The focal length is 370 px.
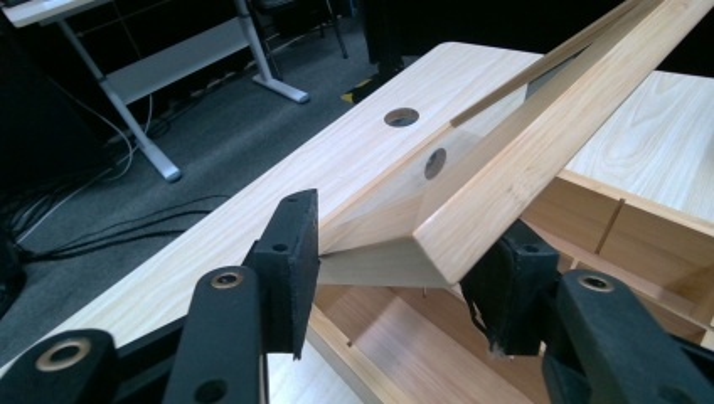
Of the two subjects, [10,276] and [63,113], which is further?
[63,113]

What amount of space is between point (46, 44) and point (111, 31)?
0.265m

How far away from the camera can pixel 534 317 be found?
7.8 cm

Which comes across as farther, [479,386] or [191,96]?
[191,96]

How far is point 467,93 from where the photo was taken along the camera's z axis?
54.6 centimetres

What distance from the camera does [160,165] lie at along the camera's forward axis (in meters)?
1.640

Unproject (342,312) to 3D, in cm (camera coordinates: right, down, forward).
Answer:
(-1.3, 9.7, 32.1)

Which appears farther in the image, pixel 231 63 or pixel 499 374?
pixel 231 63

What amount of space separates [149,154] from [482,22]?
5.001 feet

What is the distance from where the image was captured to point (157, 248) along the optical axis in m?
1.329

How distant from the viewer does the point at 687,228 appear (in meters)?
0.243

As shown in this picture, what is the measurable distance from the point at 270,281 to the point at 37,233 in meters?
1.959

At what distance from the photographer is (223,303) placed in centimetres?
6.3

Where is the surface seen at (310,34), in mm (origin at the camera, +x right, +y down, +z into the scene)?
(-341, -1228, 2664)

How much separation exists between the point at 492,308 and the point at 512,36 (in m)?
1.223

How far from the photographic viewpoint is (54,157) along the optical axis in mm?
1542

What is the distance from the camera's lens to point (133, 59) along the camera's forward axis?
66.58 inches
